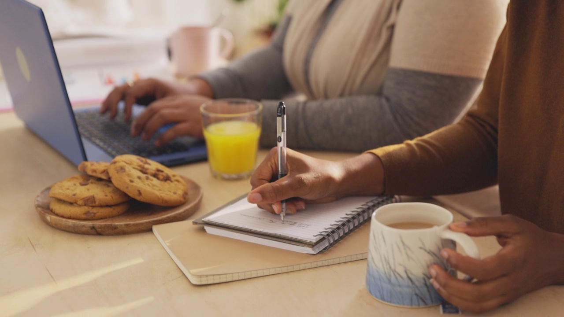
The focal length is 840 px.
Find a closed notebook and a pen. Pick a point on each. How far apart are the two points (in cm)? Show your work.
Closed notebook: pixel (246, 255), depth ≈ 89.8 cm
Pen: pixel (282, 146), depth ≈ 93.0 cm
Offset in the image plane ≈ 12.2 cm
Depth offset = 93.0 - 89.8 = 3.2 cm
Distance = sqrt(offset in the image plane^2 + depth offset^2) = sqrt(12.2^2 + 3.2^2) = 12.6 cm
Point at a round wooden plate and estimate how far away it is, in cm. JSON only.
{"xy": [124, 220], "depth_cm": 96.5}
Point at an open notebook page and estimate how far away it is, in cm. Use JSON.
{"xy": [292, 222], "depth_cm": 93.6}
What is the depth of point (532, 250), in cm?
81.6
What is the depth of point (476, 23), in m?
1.11
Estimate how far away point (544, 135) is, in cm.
97.3
